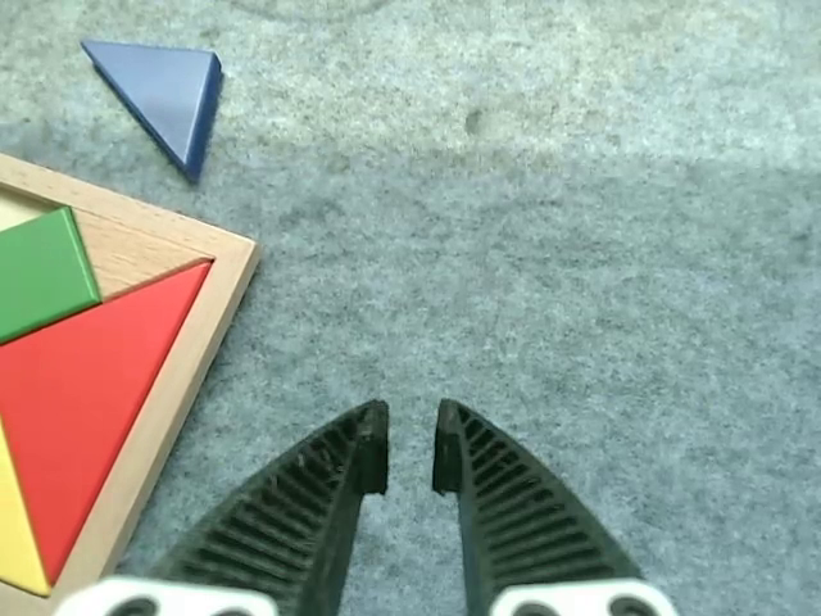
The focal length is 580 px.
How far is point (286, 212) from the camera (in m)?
0.192
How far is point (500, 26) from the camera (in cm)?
21.9
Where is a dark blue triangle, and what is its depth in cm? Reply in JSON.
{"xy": [164, 87], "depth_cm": 19.4}
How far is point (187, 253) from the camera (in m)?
0.176
